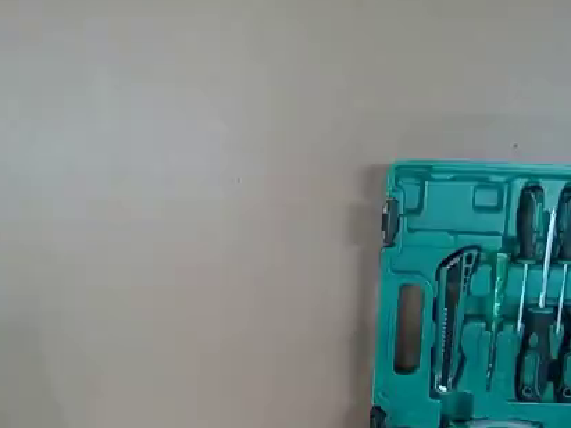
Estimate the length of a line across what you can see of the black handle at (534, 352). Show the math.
Actual size: about 10.4 cm
Opposite edges: (529, 400), (540, 309)
Apparent size = sqrt((540 - 529)^2 + (400 - 309)^2) = 92 px
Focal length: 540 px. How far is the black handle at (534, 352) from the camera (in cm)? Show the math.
Distance = focal length * actual size / apparent size = 540 * 10.4 / 92 = 61.0 cm
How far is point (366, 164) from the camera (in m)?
0.577
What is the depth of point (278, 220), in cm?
58.9
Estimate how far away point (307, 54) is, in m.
0.557
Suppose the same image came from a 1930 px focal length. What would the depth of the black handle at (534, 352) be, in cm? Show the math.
Distance = focal length * actual size / apparent size = 1930 * 10.4 / 92 = 218.2 cm
